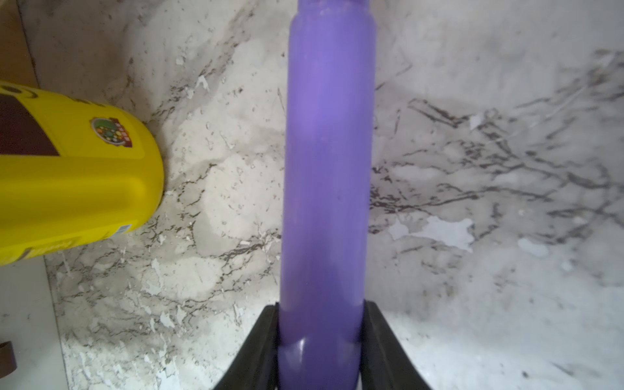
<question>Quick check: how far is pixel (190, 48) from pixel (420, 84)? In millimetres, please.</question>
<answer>124 mm</answer>
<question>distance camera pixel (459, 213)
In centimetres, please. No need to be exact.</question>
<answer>9 cm</answer>
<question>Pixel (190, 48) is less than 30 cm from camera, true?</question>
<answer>Yes</answer>
